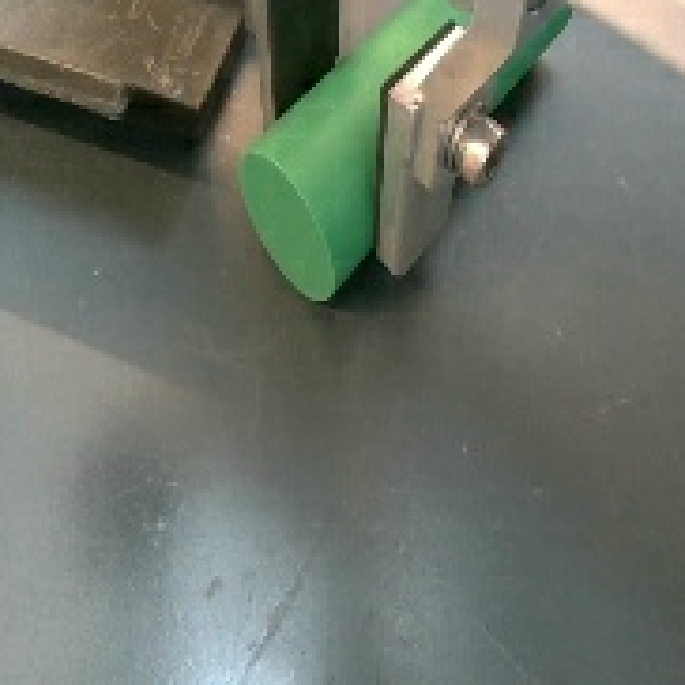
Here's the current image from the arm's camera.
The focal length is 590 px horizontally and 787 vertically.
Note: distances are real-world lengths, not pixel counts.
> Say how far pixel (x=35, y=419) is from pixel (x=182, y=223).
5.1cm
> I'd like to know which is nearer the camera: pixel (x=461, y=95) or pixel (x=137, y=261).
Pixel (x=461, y=95)
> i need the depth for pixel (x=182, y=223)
15.5cm
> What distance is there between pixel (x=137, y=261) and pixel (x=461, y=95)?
9.0cm
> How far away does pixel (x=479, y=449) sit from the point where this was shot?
13.5cm
